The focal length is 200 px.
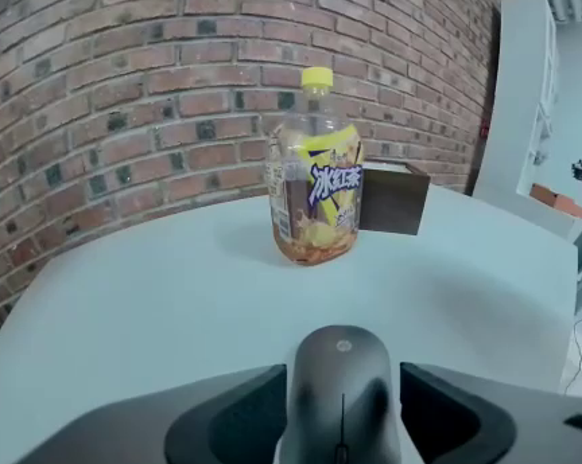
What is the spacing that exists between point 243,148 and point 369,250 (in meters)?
0.392

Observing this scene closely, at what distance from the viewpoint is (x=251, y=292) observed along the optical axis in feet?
0.680

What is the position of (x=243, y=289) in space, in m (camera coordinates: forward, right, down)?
(0.212, -0.052, 0.059)

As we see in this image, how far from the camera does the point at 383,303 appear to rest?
17.1 cm

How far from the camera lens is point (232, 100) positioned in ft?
1.445

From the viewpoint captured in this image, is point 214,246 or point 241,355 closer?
point 241,355

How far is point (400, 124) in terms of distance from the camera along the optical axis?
0.626m

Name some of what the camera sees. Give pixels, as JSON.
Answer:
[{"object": "mouse", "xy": [342, 441]}, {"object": "brick wall", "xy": [185, 71]}]

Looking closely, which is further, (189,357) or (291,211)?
(291,211)

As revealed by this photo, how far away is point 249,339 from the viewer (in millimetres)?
156

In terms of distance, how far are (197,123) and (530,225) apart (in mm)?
880

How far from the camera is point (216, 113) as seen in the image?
17.30 inches

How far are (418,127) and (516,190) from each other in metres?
0.700

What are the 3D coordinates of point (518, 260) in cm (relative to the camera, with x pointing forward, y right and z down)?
(20.0, 36.4, 3.0)

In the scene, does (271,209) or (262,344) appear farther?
(271,209)

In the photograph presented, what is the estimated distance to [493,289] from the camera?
0.158 metres

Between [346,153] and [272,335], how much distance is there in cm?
17.7

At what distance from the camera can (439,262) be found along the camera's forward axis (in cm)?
21.6
